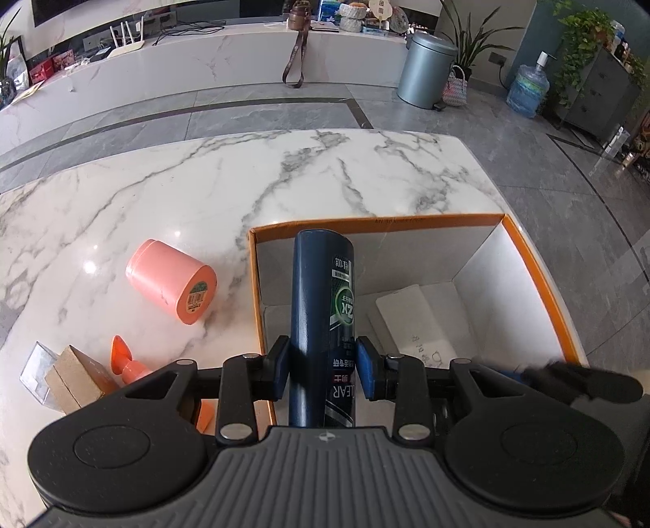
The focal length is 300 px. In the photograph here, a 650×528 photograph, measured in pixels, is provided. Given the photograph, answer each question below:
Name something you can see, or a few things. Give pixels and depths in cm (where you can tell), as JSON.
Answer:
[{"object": "clear plastic case", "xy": [34, 370]}, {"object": "orange-rimmed white box", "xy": [377, 221], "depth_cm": 20.8}, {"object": "orange pump bottle", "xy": [125, 365], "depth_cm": 21.2}, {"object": "dark blue bottle", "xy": [320, 293], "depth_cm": 13.6}, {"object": "pink cylinder", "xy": [173, 280], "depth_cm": 22.9}, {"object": "marble table", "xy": [284, 174], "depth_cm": 38.7}]

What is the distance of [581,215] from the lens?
117.5 centimetres

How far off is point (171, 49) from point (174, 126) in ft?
1.51

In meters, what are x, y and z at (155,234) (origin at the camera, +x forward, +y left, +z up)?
(0.313, 0.199, 0.043)

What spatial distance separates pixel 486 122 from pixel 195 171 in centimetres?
177.3

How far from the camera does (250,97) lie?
1.27 m

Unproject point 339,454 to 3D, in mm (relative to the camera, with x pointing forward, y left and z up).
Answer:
(54, -3, -38)

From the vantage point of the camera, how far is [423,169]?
0.43m

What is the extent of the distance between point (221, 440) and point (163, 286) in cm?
20.7

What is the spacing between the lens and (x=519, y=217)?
105.2 cm

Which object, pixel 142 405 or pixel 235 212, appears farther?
pixel 235 212

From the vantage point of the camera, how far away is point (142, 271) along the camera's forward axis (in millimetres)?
233

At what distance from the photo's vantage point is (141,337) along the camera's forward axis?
250 millimetres

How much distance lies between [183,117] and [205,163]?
1053 mm

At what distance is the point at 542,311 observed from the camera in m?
0.20

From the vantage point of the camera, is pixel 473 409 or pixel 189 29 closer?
pixel 473 409

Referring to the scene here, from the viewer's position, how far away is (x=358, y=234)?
21.7 centimetres
